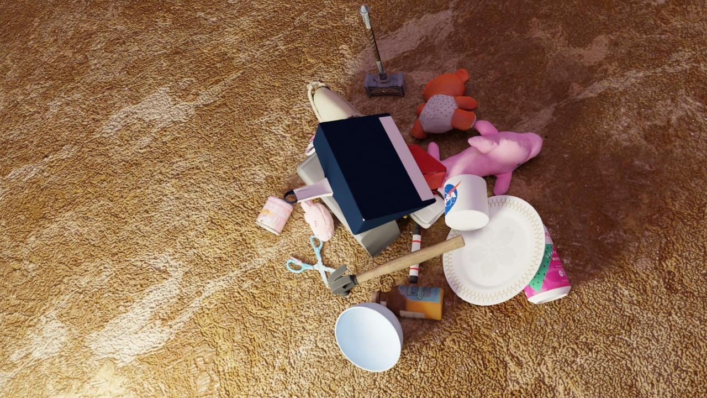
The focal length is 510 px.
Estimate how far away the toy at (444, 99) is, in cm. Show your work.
Edge pixels: (465, 69), (414, 136)
Real span ≈ 20.3 cm
Span in pixels = sqrt((465 - 414)^2 + (136 - 69)^2) = 84 px
Distance from the camera = focal length * real span / span in pixels = 510 * 20.3 / 84 = 123.2 cm
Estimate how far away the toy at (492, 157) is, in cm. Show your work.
Edge pixels: (427, 151), (542, 140)
Real span ≈ 26.1 cm
Span in pixels = sqrt((542 - 427)^2 + (151 - 140)^2) = 116 px
Distance from the camera = focal length * real span / span in pixels = 510 * 26.1 / 116 = 114.8 cm
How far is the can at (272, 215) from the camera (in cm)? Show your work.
Edge pixels: (282, 199), (266, 229)
Real span ≈ 8.4 cm
Span in pixels = sqrt((282 - 266)^2 + (229 - 199)^2) = 34 px
Distance from the camera = focal length * real span / span in pixels = 510 * 8.4 / 34 = 126.0 cm
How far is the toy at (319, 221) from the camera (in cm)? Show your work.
Edge pixels: (305, 201), (328, 240)
Real span ≈ 10.8 cm
Span in pixels = sqrt((328 - 305)^2 + (240 - 201)^2) = 45 px
Distance from the camera = focal length * real span / span in pixels = 510 * 10.8 / 45 = 122.4 cm
